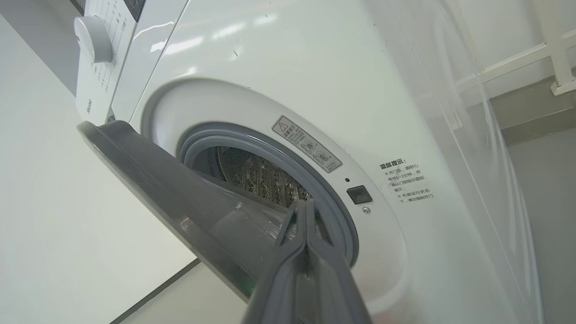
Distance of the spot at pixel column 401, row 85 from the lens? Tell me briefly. Close to 0.145 m.
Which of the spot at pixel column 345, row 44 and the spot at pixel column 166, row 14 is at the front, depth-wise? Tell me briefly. The spot at pixel column 345, row 44, it seems.
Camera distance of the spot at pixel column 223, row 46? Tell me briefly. It's 0.190 m away.
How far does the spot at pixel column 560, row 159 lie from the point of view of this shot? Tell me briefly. It's about 0.556 m away.
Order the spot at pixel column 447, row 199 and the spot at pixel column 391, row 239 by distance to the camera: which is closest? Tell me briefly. Looks like the spot at pixel column 447, row 199.
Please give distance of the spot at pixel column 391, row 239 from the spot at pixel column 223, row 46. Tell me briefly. It comes to 0.243 m.
